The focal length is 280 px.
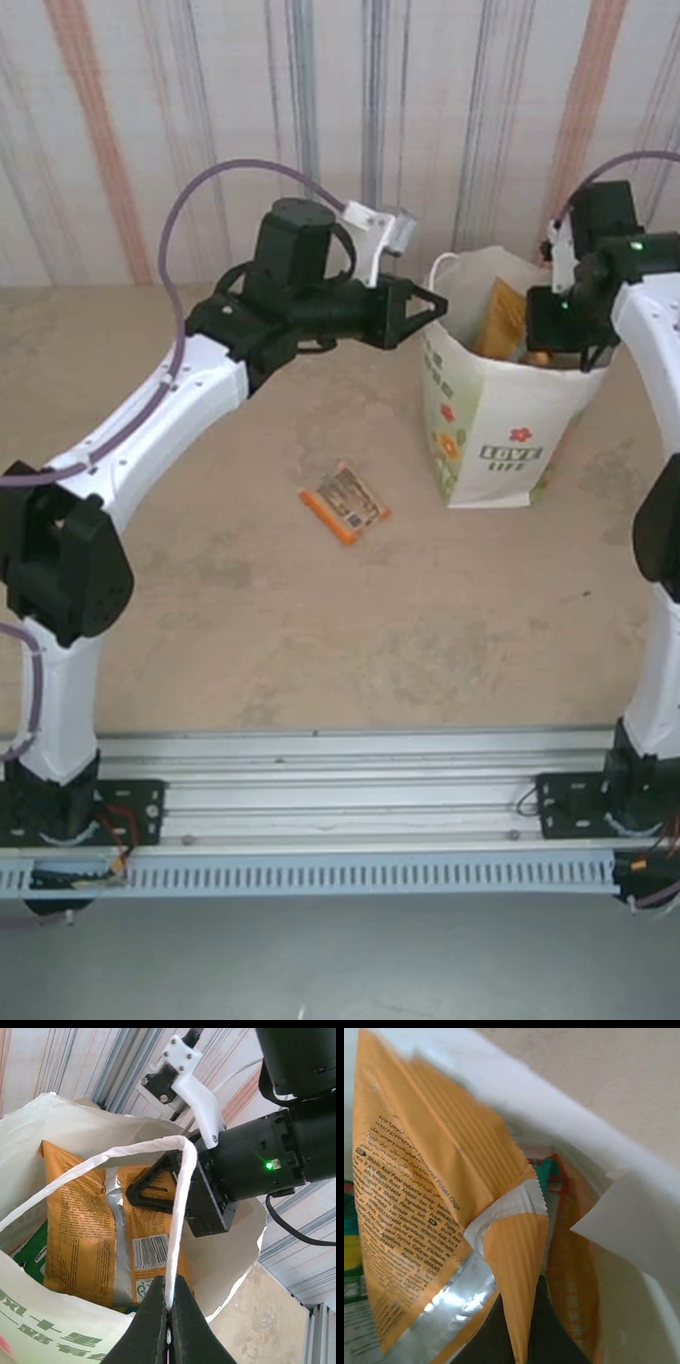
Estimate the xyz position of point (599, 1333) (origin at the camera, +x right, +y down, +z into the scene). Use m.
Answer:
(0.059, 0.093, 0.184)

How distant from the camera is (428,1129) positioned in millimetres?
107

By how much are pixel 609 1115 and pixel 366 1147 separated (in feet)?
0.740

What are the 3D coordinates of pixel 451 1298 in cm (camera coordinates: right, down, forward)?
(-2.6, 4.4, 11.9)

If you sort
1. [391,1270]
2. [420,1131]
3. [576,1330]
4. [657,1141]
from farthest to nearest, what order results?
[657,1141] > [576,1330] > [391,1270] > [420,1131]

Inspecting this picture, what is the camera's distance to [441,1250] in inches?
4.78

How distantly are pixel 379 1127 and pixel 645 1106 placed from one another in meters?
0.243

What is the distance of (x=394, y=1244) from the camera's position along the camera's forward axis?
12.5 cm

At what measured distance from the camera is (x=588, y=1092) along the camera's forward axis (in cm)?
27.2

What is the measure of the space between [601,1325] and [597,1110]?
19.4cm

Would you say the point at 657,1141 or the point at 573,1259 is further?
the point at 657,1141

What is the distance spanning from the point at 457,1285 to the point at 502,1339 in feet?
0.189

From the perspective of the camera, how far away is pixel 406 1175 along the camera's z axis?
11.7 centimetres

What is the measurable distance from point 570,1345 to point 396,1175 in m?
0.094

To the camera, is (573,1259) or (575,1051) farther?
(575,1051)

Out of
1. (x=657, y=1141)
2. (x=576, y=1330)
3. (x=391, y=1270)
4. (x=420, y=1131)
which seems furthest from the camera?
(x=657, y=1141)

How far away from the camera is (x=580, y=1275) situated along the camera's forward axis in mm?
198

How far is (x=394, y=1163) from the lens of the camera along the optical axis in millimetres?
116

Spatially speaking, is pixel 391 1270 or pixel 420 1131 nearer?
pixel 420 1131

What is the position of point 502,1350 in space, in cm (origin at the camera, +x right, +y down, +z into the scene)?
(-0.2, 3.5, 6.2)

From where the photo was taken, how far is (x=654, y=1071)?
0.262 meters

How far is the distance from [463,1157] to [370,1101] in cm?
4.9

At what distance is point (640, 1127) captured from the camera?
0.864ft
